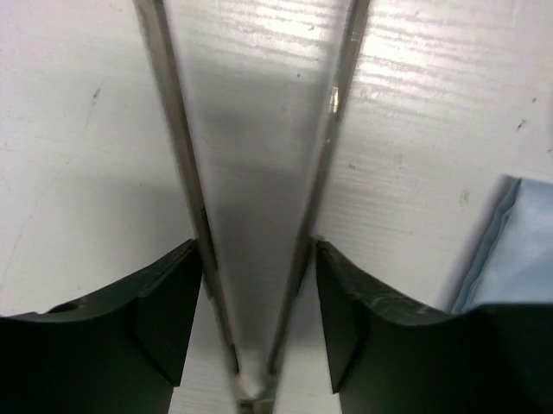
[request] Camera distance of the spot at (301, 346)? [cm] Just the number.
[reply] 17
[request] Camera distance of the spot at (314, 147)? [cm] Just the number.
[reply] 13
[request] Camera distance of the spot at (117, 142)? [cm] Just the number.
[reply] 13
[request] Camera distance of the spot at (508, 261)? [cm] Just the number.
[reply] 14
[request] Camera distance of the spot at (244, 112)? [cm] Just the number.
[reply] 13
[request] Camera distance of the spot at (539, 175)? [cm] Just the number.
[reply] 13
